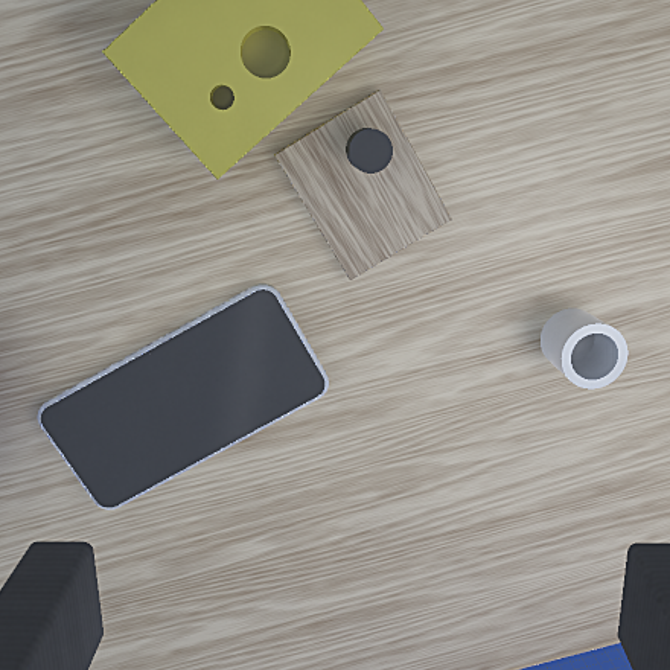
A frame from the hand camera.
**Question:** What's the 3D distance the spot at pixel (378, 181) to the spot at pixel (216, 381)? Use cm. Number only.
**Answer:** 14

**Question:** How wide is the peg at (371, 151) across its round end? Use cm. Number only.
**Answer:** 2

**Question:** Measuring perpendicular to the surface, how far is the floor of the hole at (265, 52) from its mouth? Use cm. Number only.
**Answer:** 2

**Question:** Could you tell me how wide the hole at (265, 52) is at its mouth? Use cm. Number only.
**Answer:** 2

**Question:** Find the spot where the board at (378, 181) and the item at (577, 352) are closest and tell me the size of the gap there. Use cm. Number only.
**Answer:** 8

